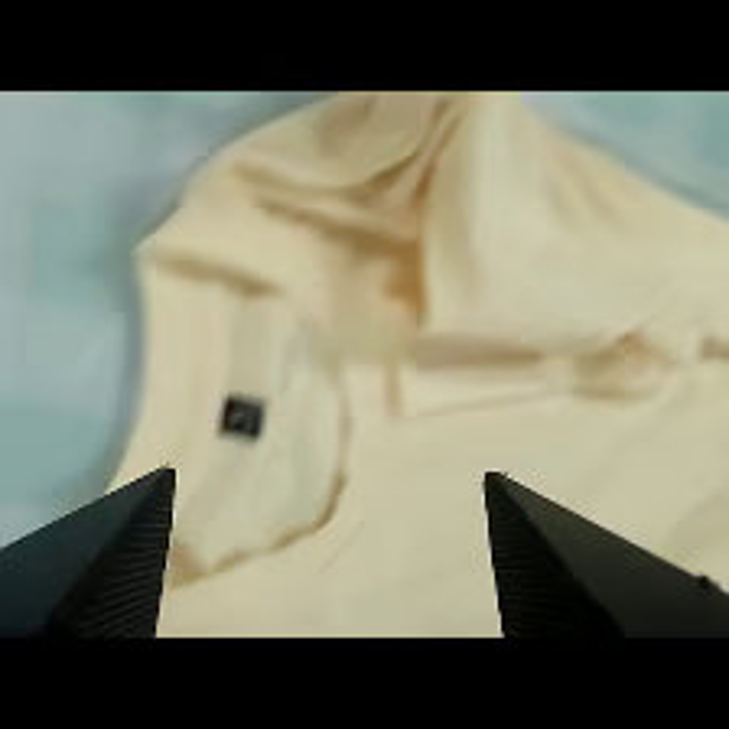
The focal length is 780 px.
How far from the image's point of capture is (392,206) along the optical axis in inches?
12.42

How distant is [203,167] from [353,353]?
0.10 m

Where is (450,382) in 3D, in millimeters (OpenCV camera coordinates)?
(50, 2, 352)

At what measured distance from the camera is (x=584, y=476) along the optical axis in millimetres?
412

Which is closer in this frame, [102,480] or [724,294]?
[102,480]

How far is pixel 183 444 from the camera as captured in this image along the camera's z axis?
0.969ft

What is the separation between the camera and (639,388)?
1.357 ft

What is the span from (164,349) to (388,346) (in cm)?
9.7

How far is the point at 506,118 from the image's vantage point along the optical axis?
334 mm

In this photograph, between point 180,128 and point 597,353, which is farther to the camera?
point 597,353

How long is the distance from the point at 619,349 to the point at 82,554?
0.36 m

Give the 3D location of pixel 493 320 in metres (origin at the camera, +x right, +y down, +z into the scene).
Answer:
(0.069, -0.025, 0.350)

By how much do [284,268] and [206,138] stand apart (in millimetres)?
55

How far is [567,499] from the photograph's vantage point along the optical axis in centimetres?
41.0

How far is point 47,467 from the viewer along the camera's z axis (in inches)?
10.72

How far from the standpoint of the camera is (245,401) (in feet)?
1.00

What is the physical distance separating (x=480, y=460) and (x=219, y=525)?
0.432ft

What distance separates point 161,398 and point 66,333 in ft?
0.14

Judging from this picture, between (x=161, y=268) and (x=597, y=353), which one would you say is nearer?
(x=161, y=268)

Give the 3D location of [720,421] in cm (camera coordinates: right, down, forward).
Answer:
(22.3, 2.6, 45.7)

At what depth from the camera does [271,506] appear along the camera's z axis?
32.1 cm
